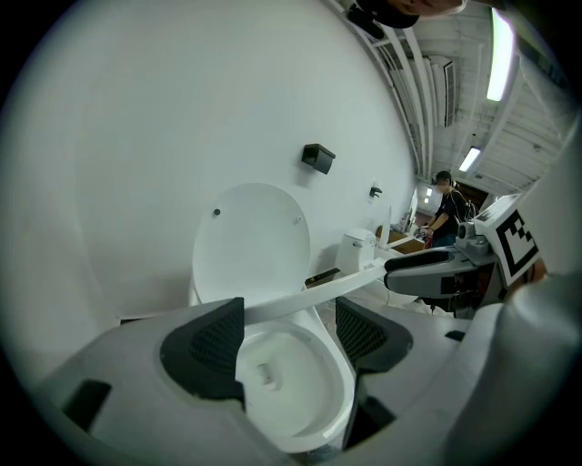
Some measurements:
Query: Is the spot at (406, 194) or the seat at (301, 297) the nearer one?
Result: Looks like the seat at (301, 297).
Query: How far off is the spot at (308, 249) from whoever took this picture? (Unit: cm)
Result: I'd say 47.6 cm.
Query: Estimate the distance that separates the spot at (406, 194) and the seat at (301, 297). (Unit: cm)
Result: Best guess: 456.6 cm.
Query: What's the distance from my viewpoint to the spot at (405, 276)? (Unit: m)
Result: The spot at (405, 276) sits about 0.117 m away.
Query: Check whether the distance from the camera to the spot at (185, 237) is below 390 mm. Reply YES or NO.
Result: NO
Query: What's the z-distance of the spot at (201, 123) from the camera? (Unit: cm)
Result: The depth is 38.6 cm.
